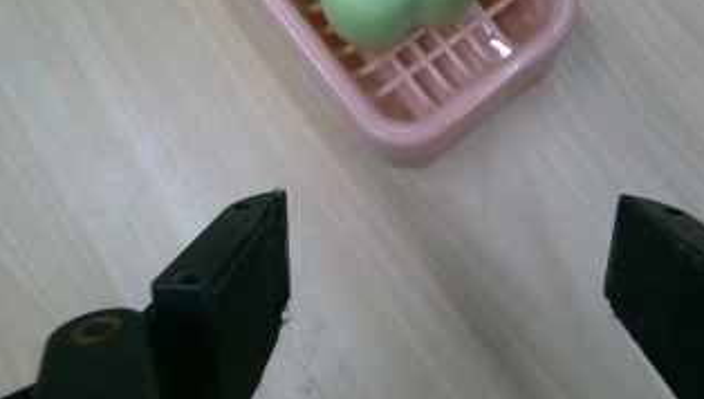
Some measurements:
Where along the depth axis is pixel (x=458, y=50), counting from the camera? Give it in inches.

6.6in

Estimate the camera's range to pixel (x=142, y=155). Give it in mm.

196mm

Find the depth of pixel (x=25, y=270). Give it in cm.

19.8cm

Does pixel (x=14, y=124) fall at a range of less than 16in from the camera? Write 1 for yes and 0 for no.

1

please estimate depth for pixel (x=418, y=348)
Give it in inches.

7.0in

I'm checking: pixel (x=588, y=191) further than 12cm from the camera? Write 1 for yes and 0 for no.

1

